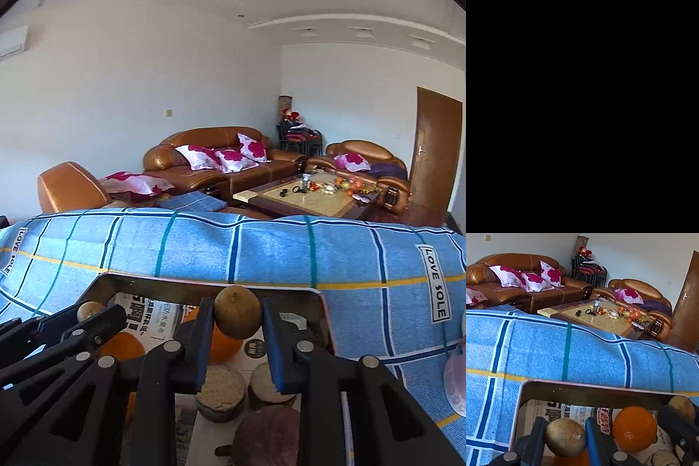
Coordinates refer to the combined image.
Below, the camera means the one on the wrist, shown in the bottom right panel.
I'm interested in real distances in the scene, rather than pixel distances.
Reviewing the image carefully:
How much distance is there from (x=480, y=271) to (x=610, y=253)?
3002mm

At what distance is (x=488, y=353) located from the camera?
0.596 ft

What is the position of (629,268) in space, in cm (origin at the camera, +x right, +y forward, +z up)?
(109.5, 368.9, 188.0)

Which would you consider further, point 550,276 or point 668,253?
point 668,253

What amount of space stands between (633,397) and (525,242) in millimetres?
3174

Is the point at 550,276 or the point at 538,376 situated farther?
the point at 550,276

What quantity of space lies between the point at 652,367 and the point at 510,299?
1725 mm

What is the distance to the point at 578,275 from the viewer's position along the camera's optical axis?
11.732 ft

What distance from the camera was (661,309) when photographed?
3033mm

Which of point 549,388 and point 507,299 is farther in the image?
point 507,299

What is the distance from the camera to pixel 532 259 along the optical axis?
255.6cm

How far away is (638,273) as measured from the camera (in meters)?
3.66

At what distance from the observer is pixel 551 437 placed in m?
0.10

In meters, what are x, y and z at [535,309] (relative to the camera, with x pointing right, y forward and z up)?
(-0.539, 2.005, 0.478)

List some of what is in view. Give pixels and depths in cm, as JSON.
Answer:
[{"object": "open box", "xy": [599, 391], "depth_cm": 16.7}, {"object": "brown round fruit", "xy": [565, 441], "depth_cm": 9.3}]

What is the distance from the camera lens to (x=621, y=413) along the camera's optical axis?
162 mm

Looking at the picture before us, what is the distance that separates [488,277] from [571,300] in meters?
1.34

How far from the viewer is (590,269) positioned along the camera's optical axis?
346.8 cm
